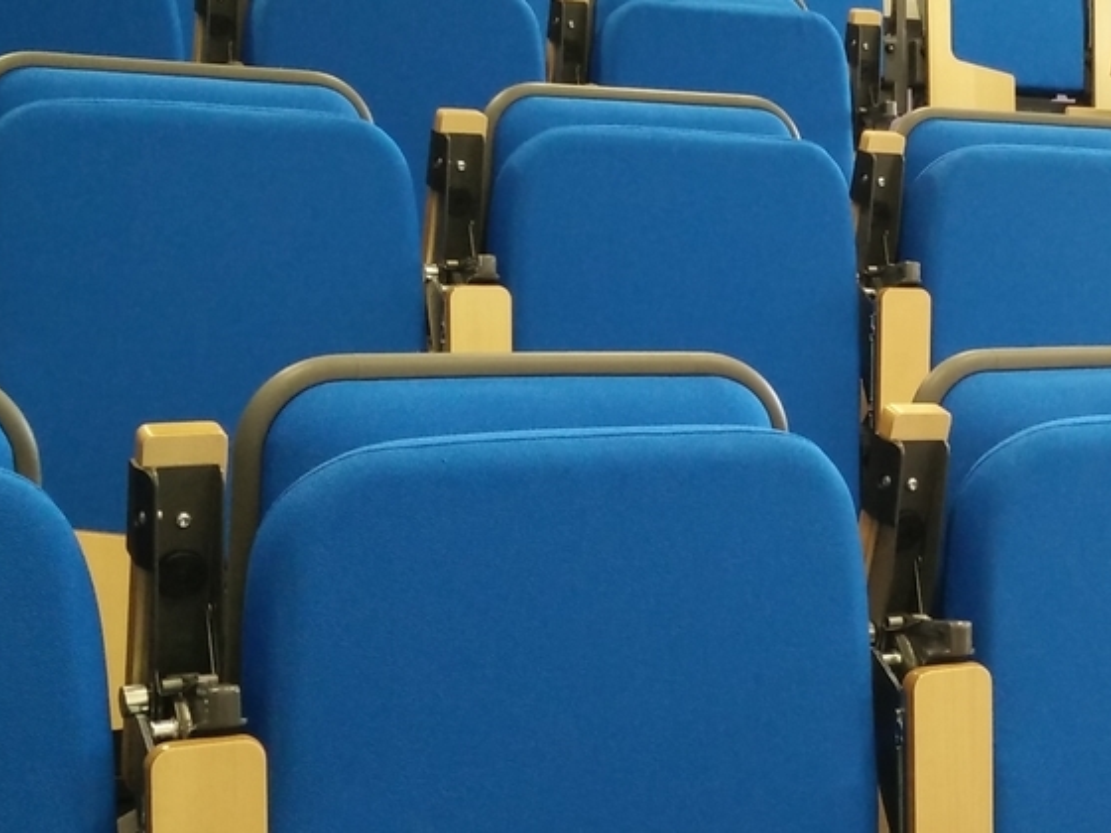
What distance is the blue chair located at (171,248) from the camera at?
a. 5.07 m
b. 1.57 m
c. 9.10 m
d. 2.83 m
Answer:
d. 2.83 m
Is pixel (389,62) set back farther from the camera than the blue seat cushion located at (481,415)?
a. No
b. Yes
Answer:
b. Yes
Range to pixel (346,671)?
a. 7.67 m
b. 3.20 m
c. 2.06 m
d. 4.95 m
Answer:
c. 2.06 m
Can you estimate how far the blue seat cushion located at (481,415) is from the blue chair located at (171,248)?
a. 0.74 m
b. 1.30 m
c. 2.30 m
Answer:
a. 0.74 m
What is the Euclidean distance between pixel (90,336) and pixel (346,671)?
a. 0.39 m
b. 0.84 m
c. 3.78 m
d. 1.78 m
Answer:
b. 0.84 m
